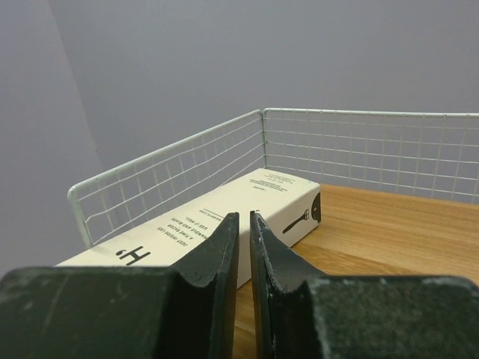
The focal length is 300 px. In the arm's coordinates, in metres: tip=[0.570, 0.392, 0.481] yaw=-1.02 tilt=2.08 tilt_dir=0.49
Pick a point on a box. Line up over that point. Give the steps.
Box: at (287, 200)
Spot straight below the gripper: (245, 240)
Error right in the picture ≈ 0.027 m
Error up in the picture ≈ 0.033 m
Picture right, in the arm's axes = (cos(yaw), sin(yaw)) = (cos(-1.02), sin(-1.02)) = (0.523, -0.852)
Picture up, in the arm's axes = (-sin(yaw), cos(yaw)) = (0.852, 0.523)
Move = error right · picture right + error up · picture up = 0.027 · (0.523, -0.852) + 0.033 · (0.852, 0.523) = (0.042, -0.006) m
Goal = tip + move = (0.570, 0.392) + (0.042, -0.006) = (0.612, 0.386) m
Length of the move = √(0.042² + (-0.006)²) = 0.042 m
Lined up to begin with (within 0.02 m)? 0.042 ≥ 0.02, so no
